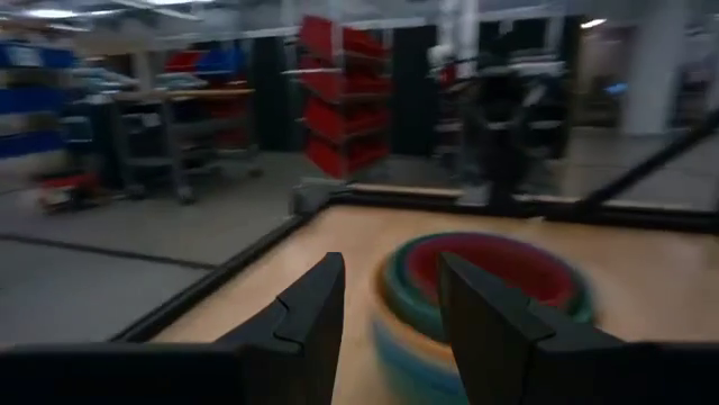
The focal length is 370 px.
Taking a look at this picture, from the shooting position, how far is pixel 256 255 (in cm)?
57.3

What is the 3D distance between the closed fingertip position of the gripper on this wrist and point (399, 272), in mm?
177

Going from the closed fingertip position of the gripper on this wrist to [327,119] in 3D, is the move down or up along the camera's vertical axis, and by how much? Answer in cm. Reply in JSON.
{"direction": "up", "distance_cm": 71.8}

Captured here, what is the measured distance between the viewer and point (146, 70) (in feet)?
13.641

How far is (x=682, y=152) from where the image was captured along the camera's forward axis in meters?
0.616

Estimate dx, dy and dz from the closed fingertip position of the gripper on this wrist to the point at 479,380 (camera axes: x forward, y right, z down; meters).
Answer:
(-0.030, 0.016, 0.020)

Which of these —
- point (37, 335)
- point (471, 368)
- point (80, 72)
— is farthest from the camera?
point (80, 72)

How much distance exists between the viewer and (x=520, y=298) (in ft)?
0.248

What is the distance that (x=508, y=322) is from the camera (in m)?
0.067

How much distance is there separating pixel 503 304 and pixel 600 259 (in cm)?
57.0

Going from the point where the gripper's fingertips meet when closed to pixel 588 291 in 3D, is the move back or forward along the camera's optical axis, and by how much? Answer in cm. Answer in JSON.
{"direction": "forward", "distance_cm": 14.8}

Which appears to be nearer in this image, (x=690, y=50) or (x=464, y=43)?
(x=464, y=43)

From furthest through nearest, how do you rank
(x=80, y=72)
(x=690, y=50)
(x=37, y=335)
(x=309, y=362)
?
(x=690, y=50)
(x=80, y=72)
(x=37, y=335)
(x=309, y=362)

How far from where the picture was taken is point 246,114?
389.8cm

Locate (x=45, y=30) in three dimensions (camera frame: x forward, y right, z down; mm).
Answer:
(4269, -3745, -2067)

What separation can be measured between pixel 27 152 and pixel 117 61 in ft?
4.556

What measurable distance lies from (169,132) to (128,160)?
0.478 metres

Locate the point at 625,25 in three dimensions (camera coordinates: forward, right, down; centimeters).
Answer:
(416.5, 304.9, -208.6)

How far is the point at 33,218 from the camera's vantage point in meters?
2.910

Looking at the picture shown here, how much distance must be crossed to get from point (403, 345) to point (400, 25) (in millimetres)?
3998

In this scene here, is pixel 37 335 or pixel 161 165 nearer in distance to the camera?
pixel 37 335

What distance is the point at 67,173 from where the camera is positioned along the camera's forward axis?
3125 mm

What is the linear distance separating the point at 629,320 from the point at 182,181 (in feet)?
11.291

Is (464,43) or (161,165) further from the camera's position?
(161,165)

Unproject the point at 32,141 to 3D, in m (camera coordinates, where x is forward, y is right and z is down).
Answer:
(3.614, -3.312, -0.647)

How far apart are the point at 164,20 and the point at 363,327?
558.1cm

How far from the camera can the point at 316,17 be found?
2.816 m
